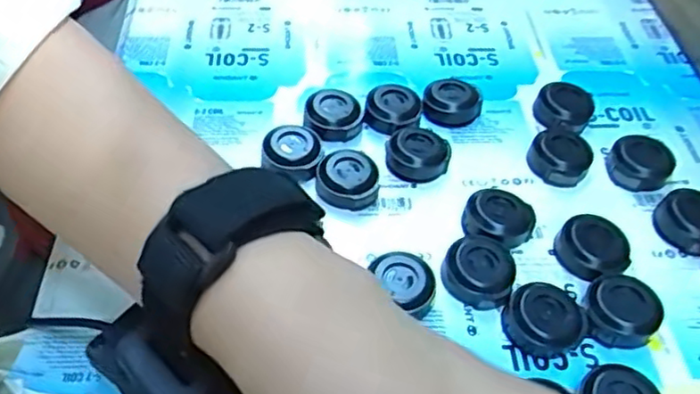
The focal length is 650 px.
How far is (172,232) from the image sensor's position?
0.573 feet

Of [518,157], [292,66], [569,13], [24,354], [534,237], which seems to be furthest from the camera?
[569,13]

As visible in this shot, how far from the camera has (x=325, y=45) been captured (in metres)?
0.394

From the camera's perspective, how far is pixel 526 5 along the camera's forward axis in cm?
43.5

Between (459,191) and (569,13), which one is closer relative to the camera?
(459,191)

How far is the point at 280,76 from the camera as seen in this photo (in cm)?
37.0

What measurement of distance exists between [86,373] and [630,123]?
300mm

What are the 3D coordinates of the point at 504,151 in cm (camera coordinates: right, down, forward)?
(8.0, -2.4, 34.0)

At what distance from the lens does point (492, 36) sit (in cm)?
40.8

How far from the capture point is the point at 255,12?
1.342 feet

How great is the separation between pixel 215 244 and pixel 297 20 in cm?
26.7

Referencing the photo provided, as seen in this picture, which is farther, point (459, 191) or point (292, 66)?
point (292, 66)

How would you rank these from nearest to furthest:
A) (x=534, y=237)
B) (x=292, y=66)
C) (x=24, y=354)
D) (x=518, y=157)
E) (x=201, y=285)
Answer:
(x=201, y=285), (x=24, y=354), (x=534, y=237), (x=518, y=157), (x=292, y=66)

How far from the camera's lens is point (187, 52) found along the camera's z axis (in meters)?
0.384

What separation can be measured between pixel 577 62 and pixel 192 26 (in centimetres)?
23.7

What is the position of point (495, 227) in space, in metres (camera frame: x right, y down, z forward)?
(0.064, 0.014, 0.289)

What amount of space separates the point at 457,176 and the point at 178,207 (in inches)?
7.14

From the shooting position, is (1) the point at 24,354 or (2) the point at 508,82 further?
(2) the point at 508,82

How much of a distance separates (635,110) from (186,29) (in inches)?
10.50

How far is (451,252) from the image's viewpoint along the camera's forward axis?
286mm

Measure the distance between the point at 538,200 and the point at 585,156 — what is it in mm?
34

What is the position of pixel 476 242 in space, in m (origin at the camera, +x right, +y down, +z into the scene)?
(0.056, 0.020, 0.287)

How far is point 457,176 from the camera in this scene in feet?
1.078
